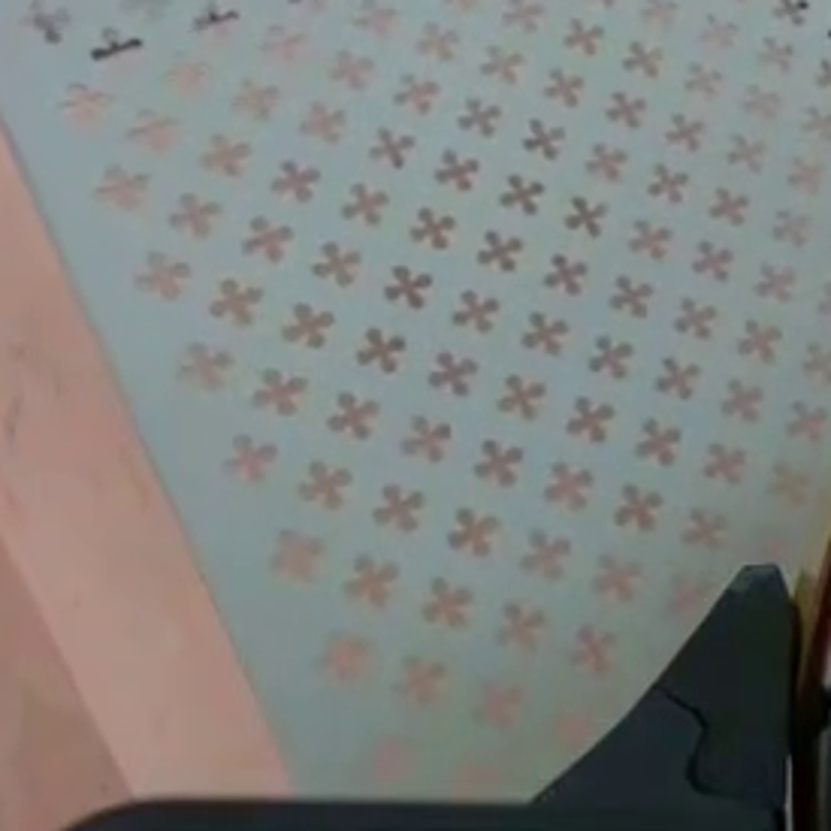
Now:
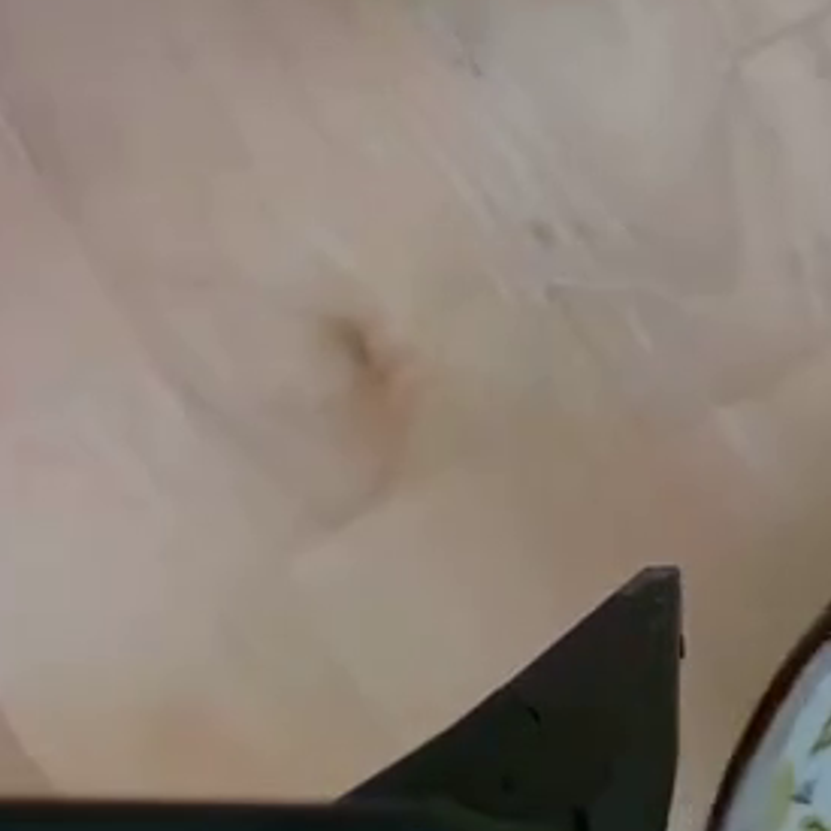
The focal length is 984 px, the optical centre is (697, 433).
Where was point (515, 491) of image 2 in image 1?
out of view
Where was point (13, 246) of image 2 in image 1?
out of view
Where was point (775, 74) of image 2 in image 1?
out of view
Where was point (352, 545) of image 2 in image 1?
out of view
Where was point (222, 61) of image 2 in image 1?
out of view
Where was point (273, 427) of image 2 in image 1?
out of view
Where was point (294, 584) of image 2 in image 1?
out of view
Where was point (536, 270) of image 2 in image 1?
out of view
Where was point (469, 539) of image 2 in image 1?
out of view
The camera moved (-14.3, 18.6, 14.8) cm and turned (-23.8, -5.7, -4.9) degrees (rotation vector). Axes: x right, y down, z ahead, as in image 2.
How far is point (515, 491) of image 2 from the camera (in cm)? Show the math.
Match in image 1: out of view, so can't triangulate
Depth by eye ≈ 15.0 cm
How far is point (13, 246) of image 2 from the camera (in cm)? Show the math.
Match in image 1: out of view, so can't triangulate
Depth by eye ≈ 13.7 cm
